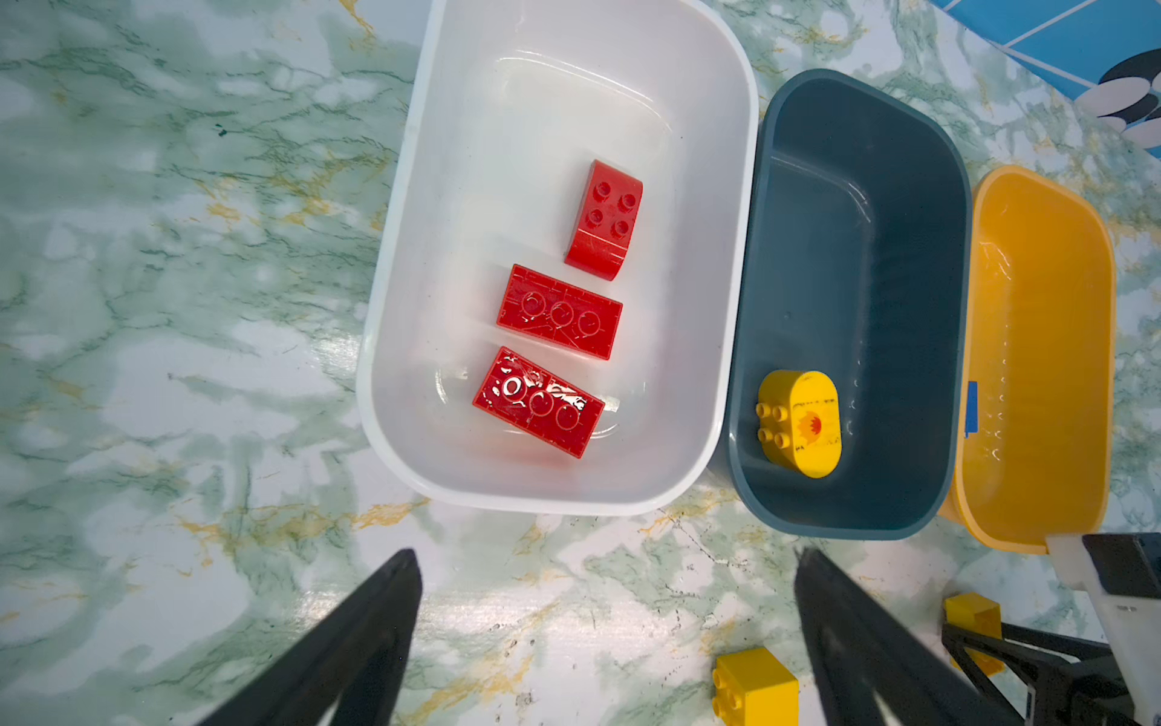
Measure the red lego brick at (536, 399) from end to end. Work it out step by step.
Physical span ≈ 6.4 cm
Edges: (487, 375), (594, 429)
Apparent span = √((594 - 487)² + (429 - 375)²) = 120 px
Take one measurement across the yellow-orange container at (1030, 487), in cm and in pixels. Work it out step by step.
Physical span ≈ 24.7 cm
Edges: (1018, 551), (1059, 185)
Apparent span = √((1059 - 1018)² + (551 - 185)²) = 368 px
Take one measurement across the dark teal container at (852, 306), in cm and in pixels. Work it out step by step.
Physical span ≈ 24.5 cm
Edges: (831, 537), (872, 87)
Apparent span = √((872 - 831)² + (537 - 87)²) = 452 px
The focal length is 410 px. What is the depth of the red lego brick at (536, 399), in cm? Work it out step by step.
Distance = focal length × physical span / apparent span = 410 × 6.4 / 120 = 21.9 cm
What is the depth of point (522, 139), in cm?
24.1
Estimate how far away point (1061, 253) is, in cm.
33.2
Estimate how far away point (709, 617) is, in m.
0.269
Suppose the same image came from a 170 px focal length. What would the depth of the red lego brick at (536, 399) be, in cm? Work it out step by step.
Distance = focal length × physical span / apparent span = 170 × 6.4 / 120 = 9.1 cm
